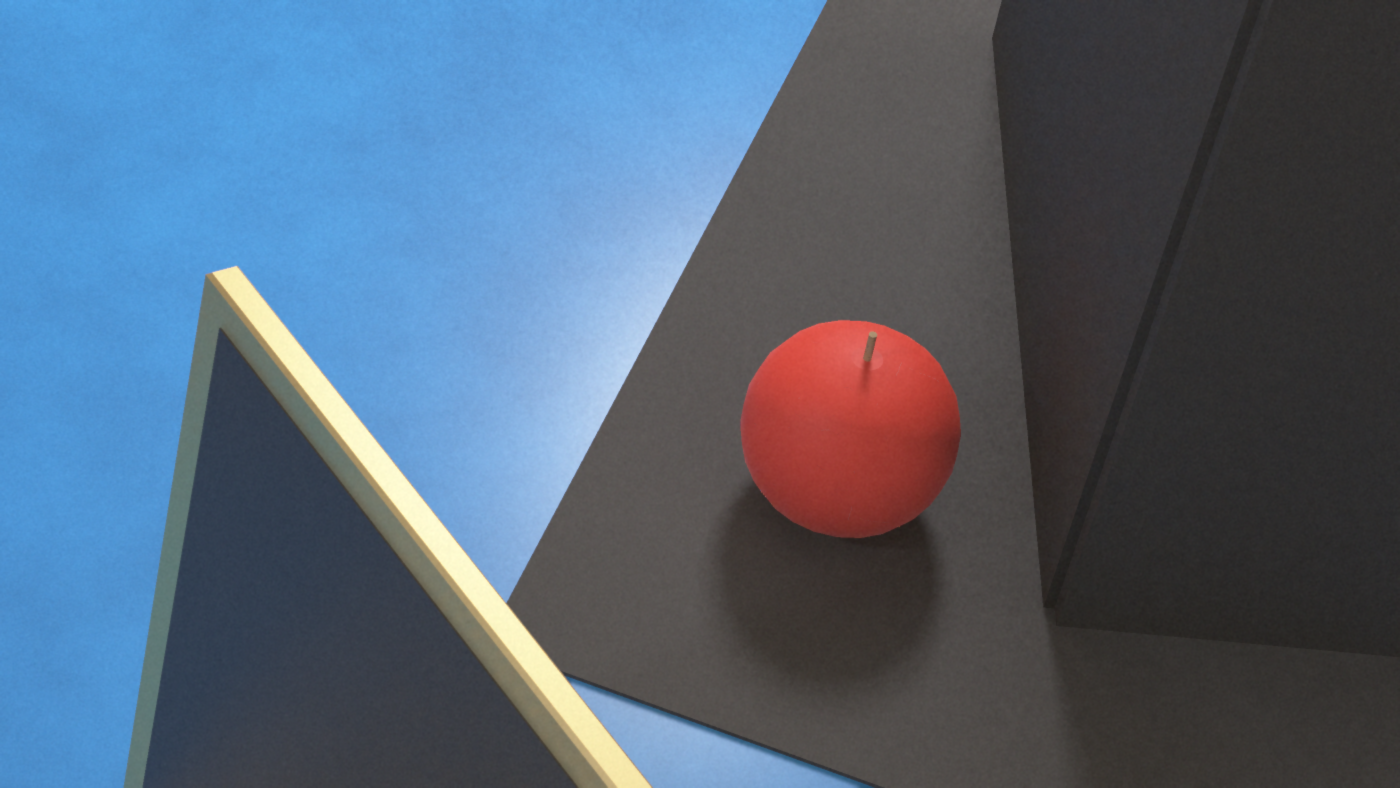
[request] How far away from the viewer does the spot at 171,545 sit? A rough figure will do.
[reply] 66 centimetres
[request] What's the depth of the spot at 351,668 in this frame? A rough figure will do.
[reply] 60 centimetres
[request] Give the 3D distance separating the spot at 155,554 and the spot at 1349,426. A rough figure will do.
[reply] 35 centimetres
